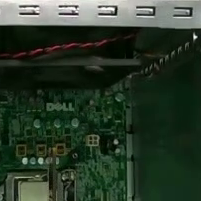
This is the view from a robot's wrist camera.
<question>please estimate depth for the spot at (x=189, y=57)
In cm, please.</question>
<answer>Its depth is about 27.9 cm.</answer>
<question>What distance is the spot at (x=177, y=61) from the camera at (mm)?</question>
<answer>298 mm, roughly.</answer>
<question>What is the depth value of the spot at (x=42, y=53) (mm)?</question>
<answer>It's 235 mm away.</answer>
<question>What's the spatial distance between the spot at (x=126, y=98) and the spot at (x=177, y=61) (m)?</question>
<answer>That's roughly 0.109 m.</answer>
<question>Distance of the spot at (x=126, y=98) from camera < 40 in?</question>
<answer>Yes.</answer>
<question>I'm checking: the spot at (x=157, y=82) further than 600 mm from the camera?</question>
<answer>No.</answer>
